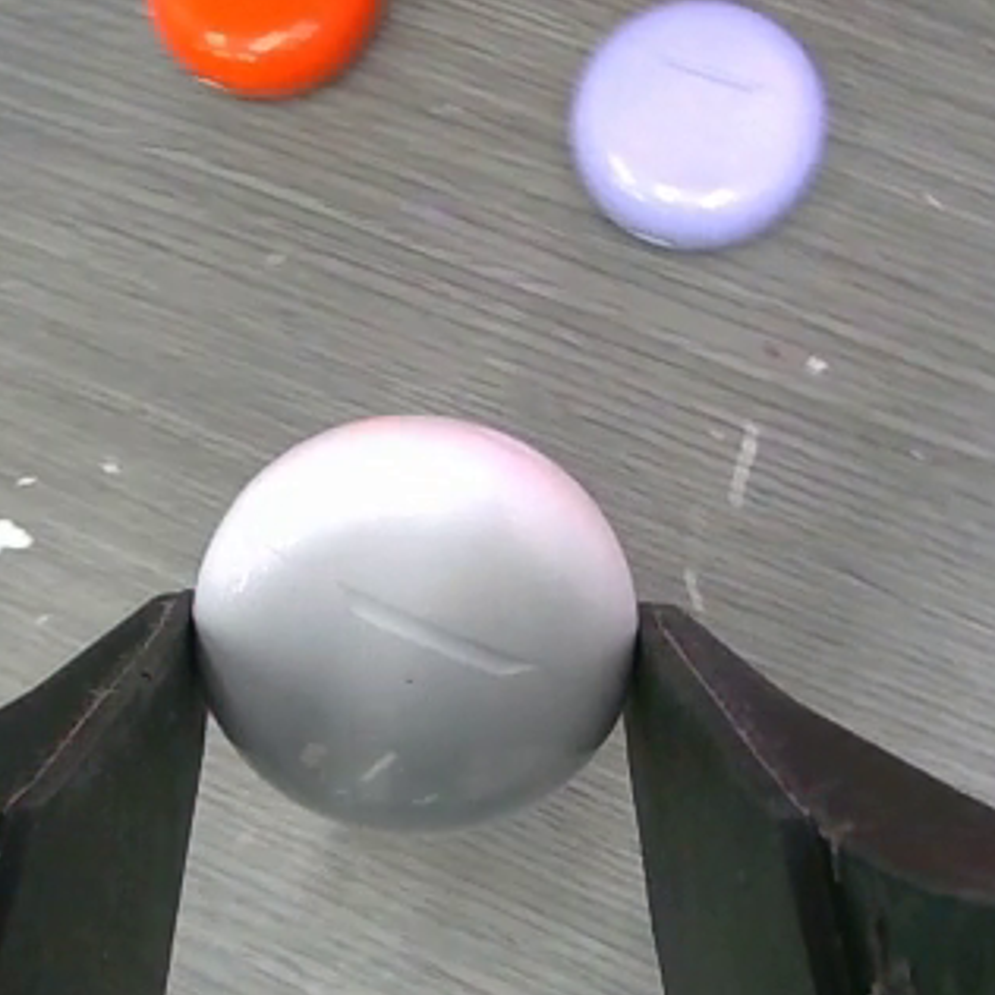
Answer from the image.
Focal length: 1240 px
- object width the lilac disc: 4.8 cm
